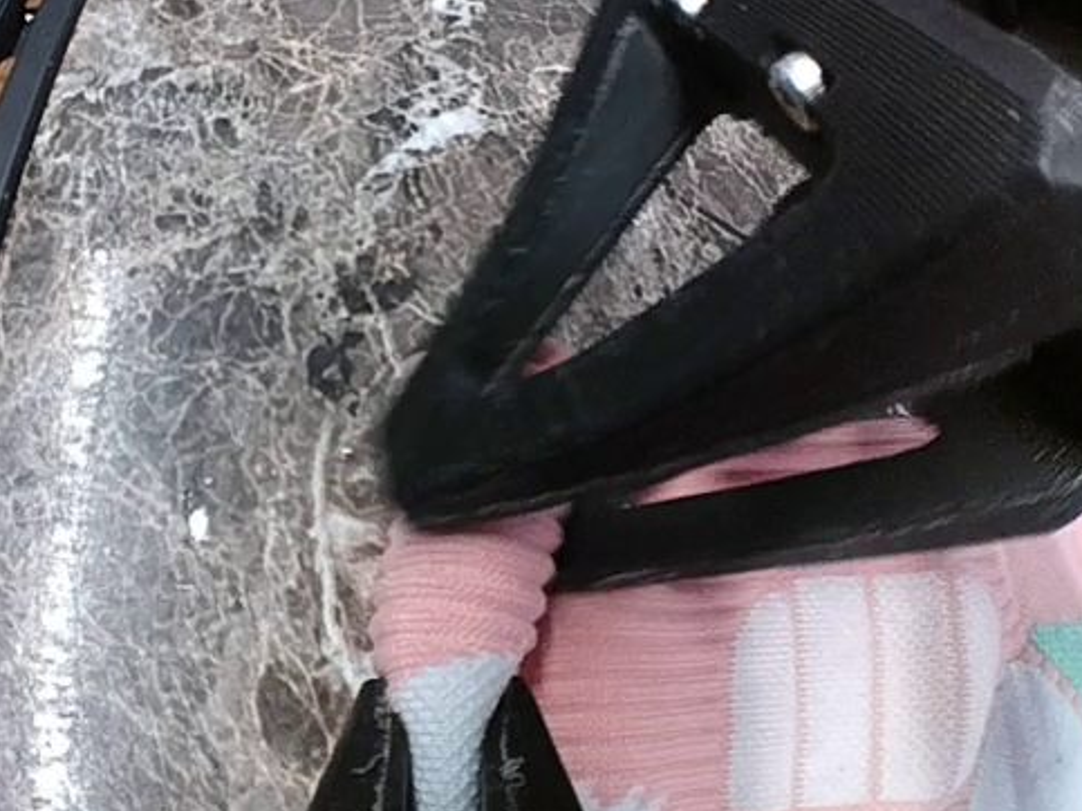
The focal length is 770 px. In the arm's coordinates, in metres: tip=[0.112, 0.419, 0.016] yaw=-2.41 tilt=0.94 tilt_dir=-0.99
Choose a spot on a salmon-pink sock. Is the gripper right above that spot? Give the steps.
Salmon-pink sock: at (823, 679)
Going straight down, the gripper lands at: (445, 710)
Gap right in the picture ≈ 0.065 m
Gap up in the picture ≈ -0.001 m
Picture right, in the arm's axes = (cos(yaw), sin(yaw)) = (cos(-2.41), sin(-2.41)) = (-0.744, -0.668)
Picture up, in the arm's axes = (-sin(yaw), cos(yaw)) = (0.668, -0.744)
Move = gap right · picture right + gap up · picture up = 0.065 · (-0.744, -0.668) + (-0.001) · (0.668, -0.744) = (-0.049, -0.043) m
New position = tip + move = (0.112, 0.419) + (-0.049, -0.043) = (0.063, 0.376) m
Distance to move = √((-0.049)² + (-0.043)²) = 0.065 m
Lined up (within 0.02 m)? 0.065 ≥ 0.02, so no
